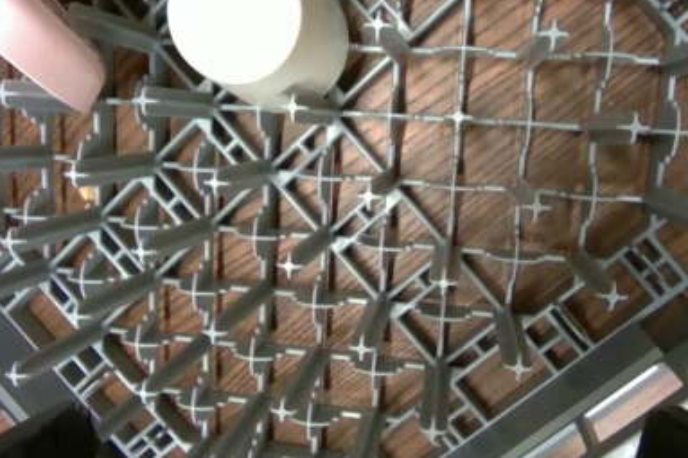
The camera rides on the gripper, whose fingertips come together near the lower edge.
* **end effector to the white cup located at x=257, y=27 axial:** 17.8 centimetres
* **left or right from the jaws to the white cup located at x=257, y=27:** Left
